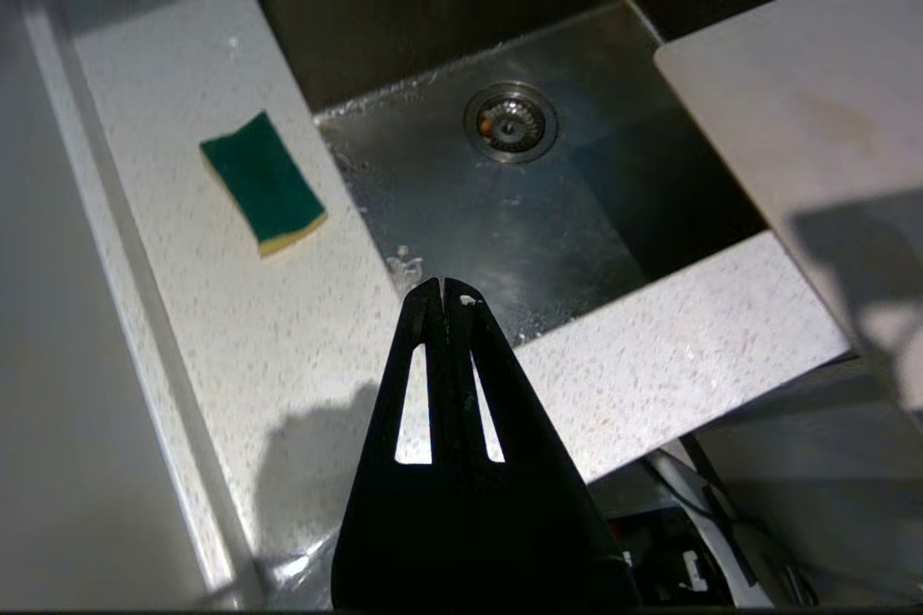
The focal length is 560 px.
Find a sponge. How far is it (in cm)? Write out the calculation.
Position in the image: (247, 155)
Opposite edges: (235, 199), (295, 165)
Span in the image = sqrt((295 - 235)**2 + (199 - 165)**2) = 69 px
True span ~ 5.1 cm
Depth = focal length * true span / span in the image = 560 * 5.1 / 69 = 41.4 cm
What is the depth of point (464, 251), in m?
0.680
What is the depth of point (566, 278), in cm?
66.1
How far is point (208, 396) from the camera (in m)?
0.371
